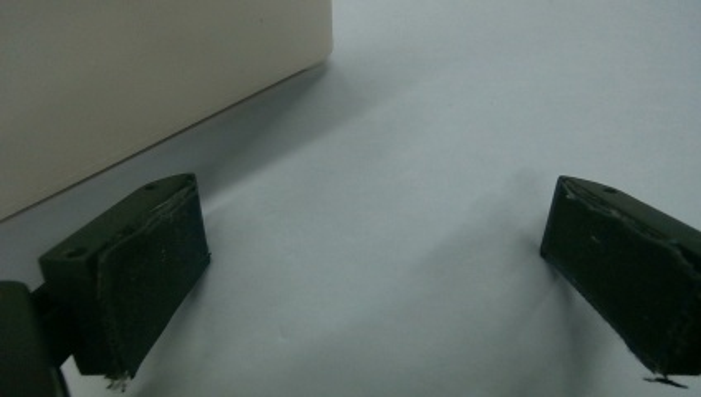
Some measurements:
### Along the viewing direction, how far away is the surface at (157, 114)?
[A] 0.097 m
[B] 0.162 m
A

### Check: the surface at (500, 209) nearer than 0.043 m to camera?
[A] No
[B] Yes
A

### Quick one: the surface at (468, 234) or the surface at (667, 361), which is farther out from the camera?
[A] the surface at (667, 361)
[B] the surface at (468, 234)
B

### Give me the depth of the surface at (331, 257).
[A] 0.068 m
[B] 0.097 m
B

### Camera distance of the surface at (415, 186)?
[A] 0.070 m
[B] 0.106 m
B

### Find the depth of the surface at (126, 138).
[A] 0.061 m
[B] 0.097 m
B

